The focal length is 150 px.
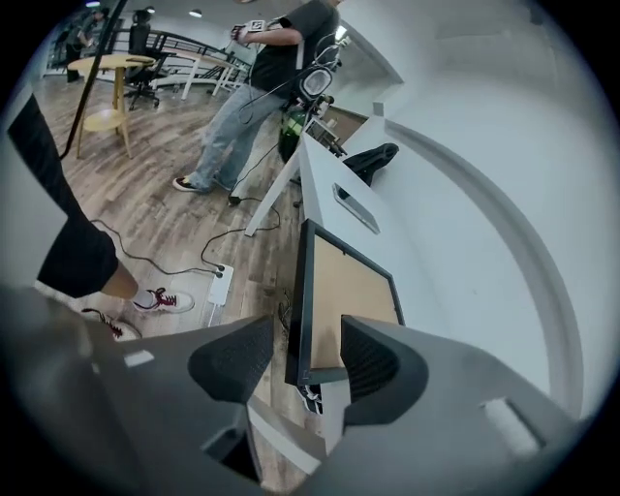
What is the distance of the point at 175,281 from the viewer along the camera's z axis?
57.9cm

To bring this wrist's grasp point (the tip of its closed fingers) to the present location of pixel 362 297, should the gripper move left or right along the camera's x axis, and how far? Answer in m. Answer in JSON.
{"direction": "right", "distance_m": 0.078}

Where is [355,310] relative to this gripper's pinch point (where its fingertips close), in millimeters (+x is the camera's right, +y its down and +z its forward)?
(62, 23, 48)

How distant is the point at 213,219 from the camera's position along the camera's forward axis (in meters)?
0.89

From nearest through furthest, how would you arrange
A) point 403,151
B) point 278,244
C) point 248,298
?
point 248,298, point 278,244, point 403,151

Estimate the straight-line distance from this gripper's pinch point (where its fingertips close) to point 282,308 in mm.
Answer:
873

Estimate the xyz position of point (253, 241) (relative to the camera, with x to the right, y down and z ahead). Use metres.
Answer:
(-0.390, -0.019, 1.013)

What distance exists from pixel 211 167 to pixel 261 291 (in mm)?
880

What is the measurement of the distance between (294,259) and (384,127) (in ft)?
7.80

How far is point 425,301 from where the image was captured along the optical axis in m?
0.42

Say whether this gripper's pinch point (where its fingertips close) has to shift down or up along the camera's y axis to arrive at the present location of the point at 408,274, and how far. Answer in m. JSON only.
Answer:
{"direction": "down", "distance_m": 0.043}

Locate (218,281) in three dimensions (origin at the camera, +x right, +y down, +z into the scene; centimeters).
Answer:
(-48.7, 20.4, 71.4)

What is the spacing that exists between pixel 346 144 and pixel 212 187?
2.25 meters

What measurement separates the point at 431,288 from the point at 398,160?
1.49 meters

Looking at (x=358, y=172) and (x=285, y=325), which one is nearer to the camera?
(x=285, y=325)

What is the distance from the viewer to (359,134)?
199.4 centimetres

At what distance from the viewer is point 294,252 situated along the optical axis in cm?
121.2

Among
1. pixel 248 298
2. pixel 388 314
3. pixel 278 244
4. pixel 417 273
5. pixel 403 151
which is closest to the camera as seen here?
pixel 388 314

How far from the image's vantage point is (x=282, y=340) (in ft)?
2.56

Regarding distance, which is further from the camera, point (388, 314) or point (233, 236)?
point (233, 236)

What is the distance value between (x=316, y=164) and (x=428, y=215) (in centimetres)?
117.8

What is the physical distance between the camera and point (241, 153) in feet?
2.94

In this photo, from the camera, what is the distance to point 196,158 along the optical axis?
1.01m

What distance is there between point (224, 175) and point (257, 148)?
3.767 ft

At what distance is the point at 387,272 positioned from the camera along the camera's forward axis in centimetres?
24.3

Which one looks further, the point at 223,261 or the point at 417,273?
the point at 223,261

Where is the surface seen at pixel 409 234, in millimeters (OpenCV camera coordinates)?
(873, -80, 1100)
